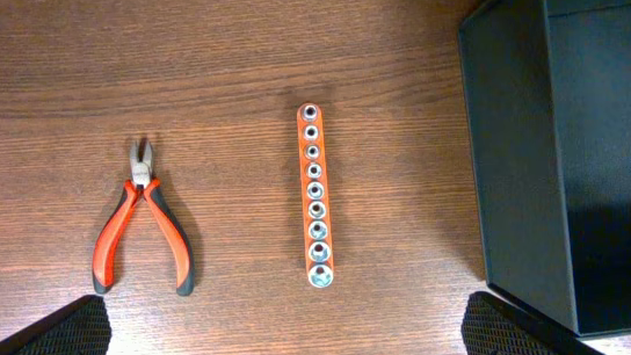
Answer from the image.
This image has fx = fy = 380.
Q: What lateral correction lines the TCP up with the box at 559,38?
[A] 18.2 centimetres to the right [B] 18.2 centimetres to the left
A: A
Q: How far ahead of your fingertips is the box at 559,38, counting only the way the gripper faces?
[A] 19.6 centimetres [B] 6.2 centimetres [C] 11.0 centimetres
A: A
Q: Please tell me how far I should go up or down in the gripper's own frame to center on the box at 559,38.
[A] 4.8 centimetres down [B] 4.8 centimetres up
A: B
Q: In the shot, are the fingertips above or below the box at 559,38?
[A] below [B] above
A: A
